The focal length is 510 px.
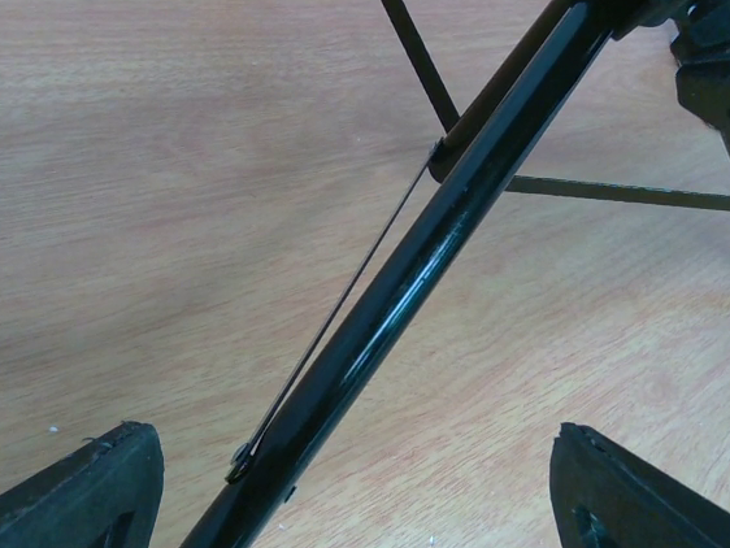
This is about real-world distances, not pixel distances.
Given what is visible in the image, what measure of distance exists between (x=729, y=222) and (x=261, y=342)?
0.358 meters

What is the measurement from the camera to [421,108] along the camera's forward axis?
0.302 meters

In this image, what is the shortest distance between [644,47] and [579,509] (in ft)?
1.569

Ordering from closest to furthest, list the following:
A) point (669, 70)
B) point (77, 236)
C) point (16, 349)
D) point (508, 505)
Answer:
point (16, 349), point (77, 236), point (508, 505), point (669, 70)

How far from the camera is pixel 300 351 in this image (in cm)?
21.2

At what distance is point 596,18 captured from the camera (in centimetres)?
12.4

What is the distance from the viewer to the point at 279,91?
0.877 feet

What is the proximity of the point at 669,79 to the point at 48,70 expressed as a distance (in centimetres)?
45.9

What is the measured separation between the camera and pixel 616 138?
0.366 meters

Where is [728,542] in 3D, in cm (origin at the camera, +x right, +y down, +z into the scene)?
(4.1, 3.0, 5.8)

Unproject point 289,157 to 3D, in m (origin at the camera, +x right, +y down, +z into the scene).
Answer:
(-0.038, -0.058, 0.251)

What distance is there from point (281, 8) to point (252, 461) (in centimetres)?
27.3

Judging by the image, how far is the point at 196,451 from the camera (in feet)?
0.596

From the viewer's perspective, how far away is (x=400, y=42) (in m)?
0.322

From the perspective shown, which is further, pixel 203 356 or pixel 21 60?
pixel 21 60

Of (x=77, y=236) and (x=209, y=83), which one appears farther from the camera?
(x=209, y=83)

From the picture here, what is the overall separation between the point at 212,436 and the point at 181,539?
3.4cm

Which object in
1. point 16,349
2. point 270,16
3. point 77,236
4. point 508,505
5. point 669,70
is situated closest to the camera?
point 16,349

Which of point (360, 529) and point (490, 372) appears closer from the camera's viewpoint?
point (360, 529)

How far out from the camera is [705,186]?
38.4 cm

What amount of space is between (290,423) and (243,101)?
0.196 metres

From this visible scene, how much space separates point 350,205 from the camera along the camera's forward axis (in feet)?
0.831

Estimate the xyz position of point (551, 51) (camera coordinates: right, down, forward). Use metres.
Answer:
(0.045, -0.054, 0.124)
